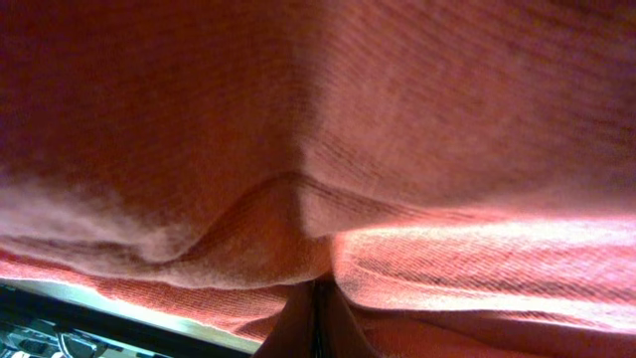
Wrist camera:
The spot at (149, 246) and the shirt at (398, 118): which one is nearer to the camera? Answer: The nearer one is the shirt at (398, 118).
Tell me how far it is between the spot at (335, 207) and the spot at (277, 86). Answer in inches. A rough figure will do. Answer: Roughly 1in.
How far do you reckon the spot at (30, 326) is from the spot at (427, 259) (inches)? A rough figure will do. Answer: Around 16in.
